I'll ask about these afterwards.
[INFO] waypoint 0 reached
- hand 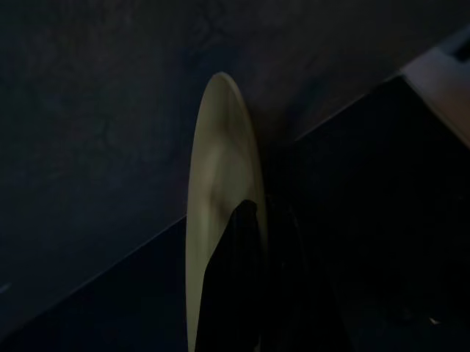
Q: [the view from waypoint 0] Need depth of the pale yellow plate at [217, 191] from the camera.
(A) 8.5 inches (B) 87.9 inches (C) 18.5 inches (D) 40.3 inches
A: (A) 8.5 inches
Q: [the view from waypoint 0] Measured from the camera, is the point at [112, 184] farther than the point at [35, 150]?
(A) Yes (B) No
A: (A) Yes
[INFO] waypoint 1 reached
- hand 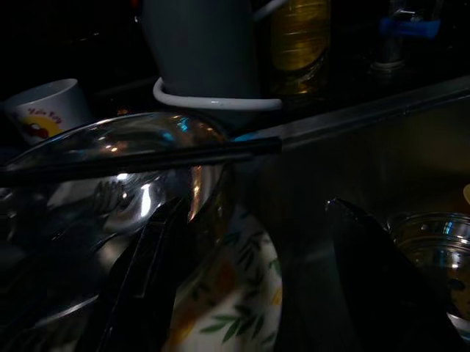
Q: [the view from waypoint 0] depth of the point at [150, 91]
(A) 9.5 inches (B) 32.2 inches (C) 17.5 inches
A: (A) 9.5 inches
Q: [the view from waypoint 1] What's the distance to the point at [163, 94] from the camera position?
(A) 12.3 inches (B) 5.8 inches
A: (A) 12.3 inches
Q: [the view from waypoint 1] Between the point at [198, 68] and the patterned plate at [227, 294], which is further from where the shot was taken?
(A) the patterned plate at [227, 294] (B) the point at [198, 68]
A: (B) the point at [198, 68]
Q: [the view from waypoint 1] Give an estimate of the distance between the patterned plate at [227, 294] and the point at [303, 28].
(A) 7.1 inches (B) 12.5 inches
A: (B) 12.5 inches
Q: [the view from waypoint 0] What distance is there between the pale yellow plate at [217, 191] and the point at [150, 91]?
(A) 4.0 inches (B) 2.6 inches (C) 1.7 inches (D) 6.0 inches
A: (A) 4.0 inches
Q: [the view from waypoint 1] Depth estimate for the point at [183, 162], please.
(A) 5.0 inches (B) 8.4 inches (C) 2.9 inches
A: (A) 5.0 inches
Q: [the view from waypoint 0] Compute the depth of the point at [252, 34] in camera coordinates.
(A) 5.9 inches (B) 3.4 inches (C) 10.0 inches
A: (C) 10.0 inches
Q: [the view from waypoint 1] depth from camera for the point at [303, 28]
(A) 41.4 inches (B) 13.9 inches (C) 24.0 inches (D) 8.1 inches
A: (B) 13.9 inches
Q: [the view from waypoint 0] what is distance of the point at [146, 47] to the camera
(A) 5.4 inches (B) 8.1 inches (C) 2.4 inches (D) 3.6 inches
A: (B) 8.1 inches
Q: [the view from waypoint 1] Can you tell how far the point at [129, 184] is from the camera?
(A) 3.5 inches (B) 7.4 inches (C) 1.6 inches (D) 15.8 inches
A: (B) 7.4 inches
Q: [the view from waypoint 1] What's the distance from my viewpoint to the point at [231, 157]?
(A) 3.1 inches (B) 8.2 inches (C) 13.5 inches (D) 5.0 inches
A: (D) 5.0 inches
